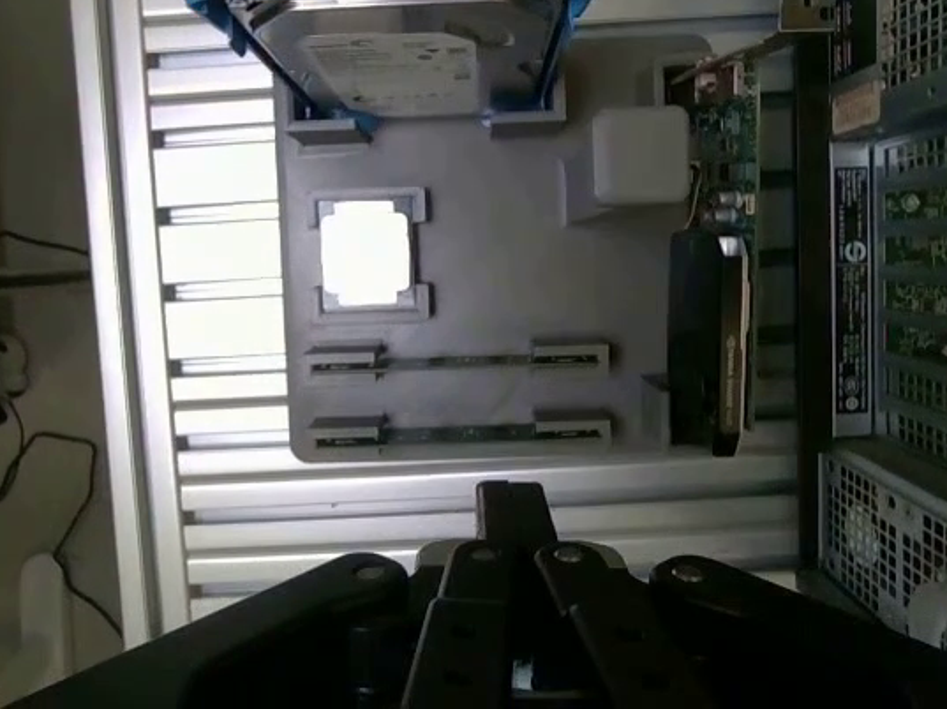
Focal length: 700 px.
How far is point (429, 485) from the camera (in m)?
0.363
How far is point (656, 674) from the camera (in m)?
0.075
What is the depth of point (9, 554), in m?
1.280
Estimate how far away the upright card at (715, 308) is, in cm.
28.2
